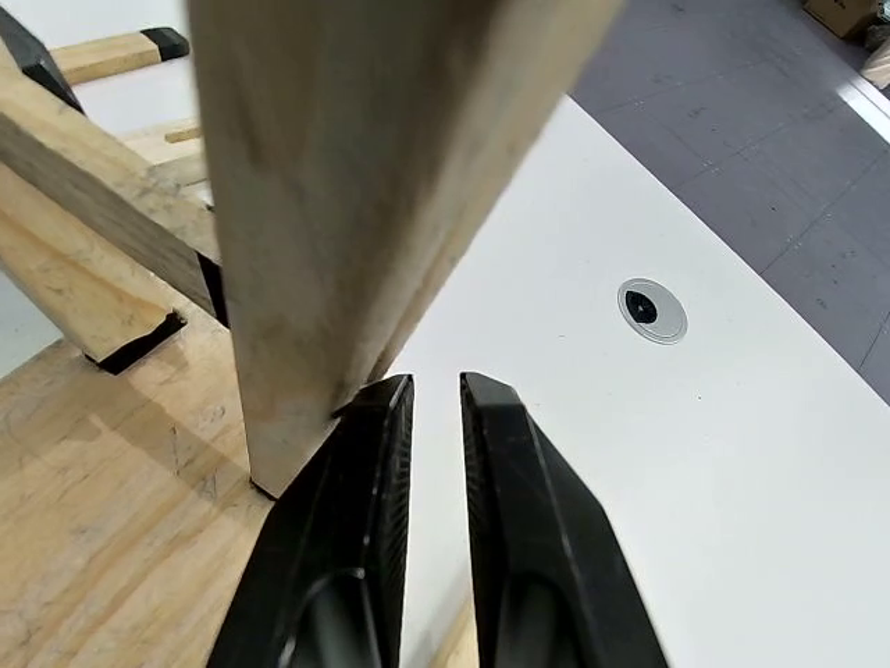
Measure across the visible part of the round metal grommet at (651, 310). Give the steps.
Physical size: about 5.6 cm
Endpoints: (624, 283), (679, 338)
Apparent size = sqrt((679 - 624)^2 + (338 - 283)^2) = 78 px
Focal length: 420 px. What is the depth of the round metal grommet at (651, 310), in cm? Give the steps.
Distance = focal length * physical size / apparent size = 420 * 5.6 / 78 = 30.2 cm
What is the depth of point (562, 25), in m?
0.040
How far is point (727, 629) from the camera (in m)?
0.223
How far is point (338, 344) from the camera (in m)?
0.070
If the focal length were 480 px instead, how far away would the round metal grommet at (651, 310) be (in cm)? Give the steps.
Distance = focal length * physical size / apparent size = 480 * 5.6 / 78 = 34.5 cm
